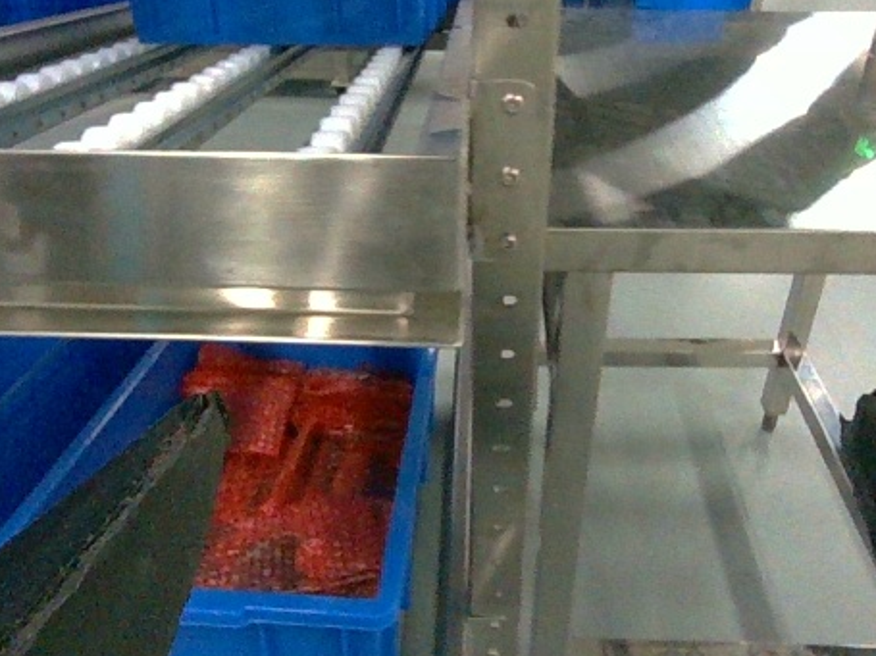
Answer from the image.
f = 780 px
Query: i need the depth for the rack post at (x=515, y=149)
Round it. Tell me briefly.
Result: 19 inches.
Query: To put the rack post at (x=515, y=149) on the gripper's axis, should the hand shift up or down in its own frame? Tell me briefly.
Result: The gripper should go down.
